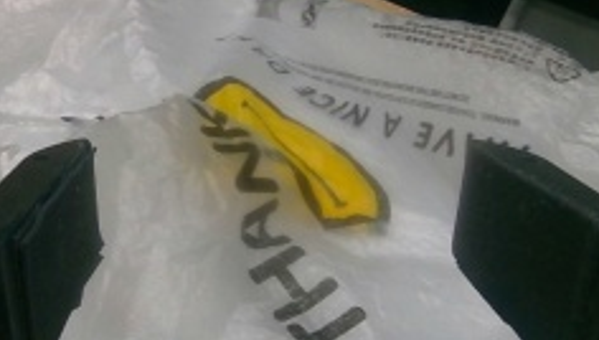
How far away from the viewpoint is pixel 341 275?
0.238 metres

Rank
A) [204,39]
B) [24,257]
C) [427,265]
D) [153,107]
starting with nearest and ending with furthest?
[24,257] < [427,265] < [153,107] < [204,39]

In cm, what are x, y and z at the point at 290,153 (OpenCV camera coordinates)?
(-0.5, -0.8, 27.6)

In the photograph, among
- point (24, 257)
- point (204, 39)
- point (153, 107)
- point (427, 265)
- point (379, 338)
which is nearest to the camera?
point (24, 257)

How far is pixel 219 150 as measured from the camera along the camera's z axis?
0.895 ft

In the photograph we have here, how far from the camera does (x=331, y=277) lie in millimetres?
236

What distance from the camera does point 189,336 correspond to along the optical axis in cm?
19.8

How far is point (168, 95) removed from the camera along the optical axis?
1.019 ft

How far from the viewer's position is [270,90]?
1.102ft

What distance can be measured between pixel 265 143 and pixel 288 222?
47mm

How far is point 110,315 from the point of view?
0.640 feet

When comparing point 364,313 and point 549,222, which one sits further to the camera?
point 364,313

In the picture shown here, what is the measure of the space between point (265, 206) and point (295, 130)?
4.9 centimetres

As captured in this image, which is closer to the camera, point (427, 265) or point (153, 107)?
point (427, 265)

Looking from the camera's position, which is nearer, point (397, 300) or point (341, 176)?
point (397, 300)

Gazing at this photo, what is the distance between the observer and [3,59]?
29.2cm

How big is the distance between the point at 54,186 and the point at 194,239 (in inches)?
6.22

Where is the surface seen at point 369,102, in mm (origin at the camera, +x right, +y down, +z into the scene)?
(41, -41, 343)

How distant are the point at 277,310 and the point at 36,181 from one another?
0.150m

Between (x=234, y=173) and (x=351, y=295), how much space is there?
8.0cm

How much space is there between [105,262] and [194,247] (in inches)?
1.47

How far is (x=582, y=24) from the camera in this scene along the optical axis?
157.0cm

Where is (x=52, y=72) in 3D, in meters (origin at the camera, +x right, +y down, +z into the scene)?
(-0.142, -0.056, 0.300)
